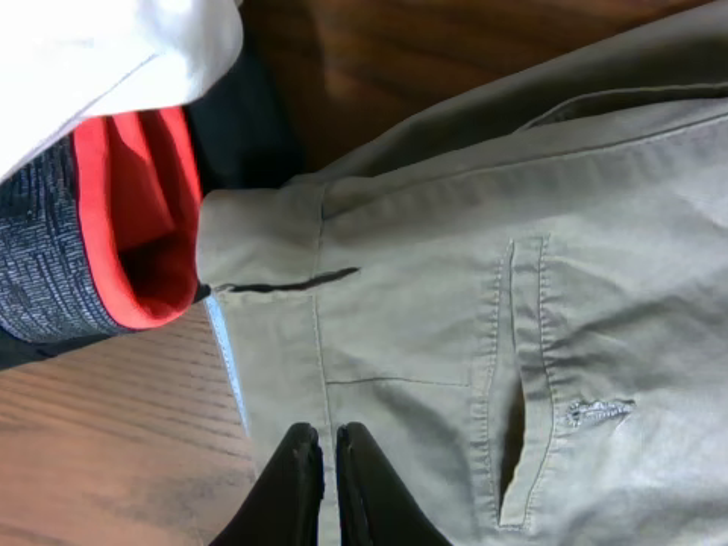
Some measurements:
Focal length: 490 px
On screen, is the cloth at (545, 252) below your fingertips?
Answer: No.
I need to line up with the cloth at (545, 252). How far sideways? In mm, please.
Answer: Right by 95 millimeters.
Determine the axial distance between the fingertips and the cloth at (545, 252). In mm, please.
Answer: 126 millimeters.
